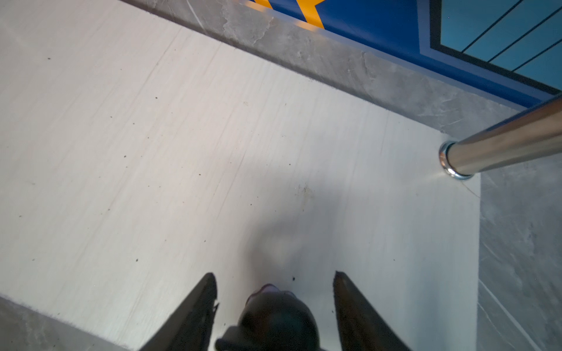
So which is further, point (50, 121) or point (214, 296)?
(A) point (214, 296)
(B) point (50, 121)
B
I'd like the distance from the camera to point (124, 125).
(A) 278 millimeters
(B) 67 millimeters
(C) 565 millimeters
(D) 137 millimeters
D
What's the depth of point (163, 321) in this frame?
(A) 24 millimeters
(B) 52 millimeters
(C) 11 millimeters
(D) 110 millimeters
D
If I'm looking through this camera, how far away is point (486, 12)?
(A) 321 millimeters
(B) 459 millimeters
(C) 225 millimeters
(D) 157 millimeters
C
Estimate how far from the lens point (354, 39) is.
(A) 542 millimeters
(B) 292 millimeters
B
Please tell me the depth of point (65, 277) as seen from the camera.
(A) 110 millimeters
(B) 211 millimeters
A
